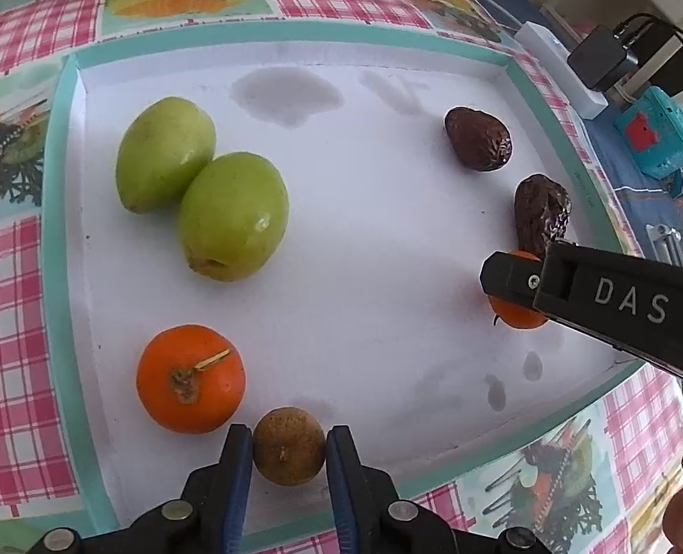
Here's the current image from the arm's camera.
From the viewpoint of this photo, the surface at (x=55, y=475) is 102 mm away.
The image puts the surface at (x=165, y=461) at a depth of 116 mm.
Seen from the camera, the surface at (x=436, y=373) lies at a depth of 161 mm.
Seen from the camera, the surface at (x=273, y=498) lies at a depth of 124 mm.
